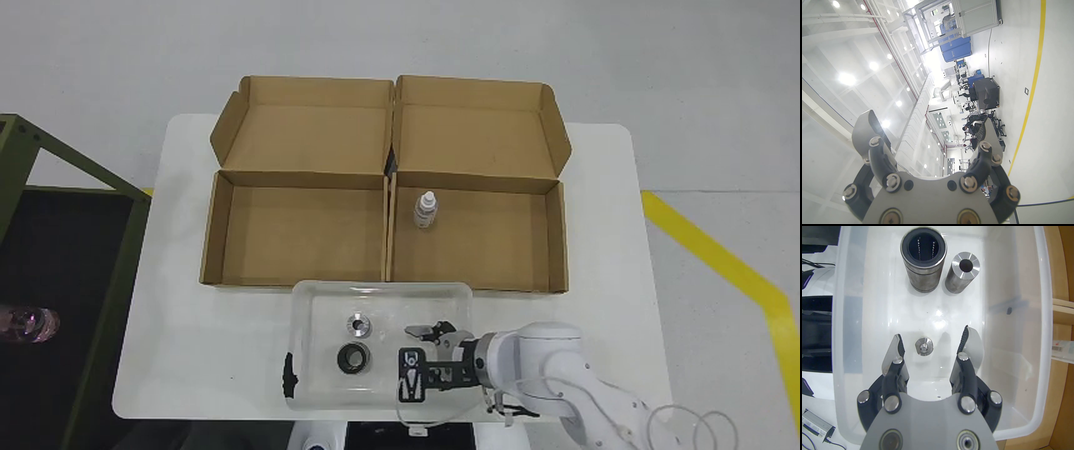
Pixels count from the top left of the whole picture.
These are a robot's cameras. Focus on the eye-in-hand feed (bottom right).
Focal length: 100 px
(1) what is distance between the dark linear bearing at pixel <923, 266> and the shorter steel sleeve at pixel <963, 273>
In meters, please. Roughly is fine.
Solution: About 0.05 meters, straight-line.
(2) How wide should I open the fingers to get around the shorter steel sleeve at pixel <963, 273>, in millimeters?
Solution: Close to 36 millimeters.
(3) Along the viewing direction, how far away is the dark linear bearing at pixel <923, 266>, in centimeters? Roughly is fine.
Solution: It's about 11 centimeters away.
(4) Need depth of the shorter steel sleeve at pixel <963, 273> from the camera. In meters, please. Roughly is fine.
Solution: Looks like 0.13 meters.
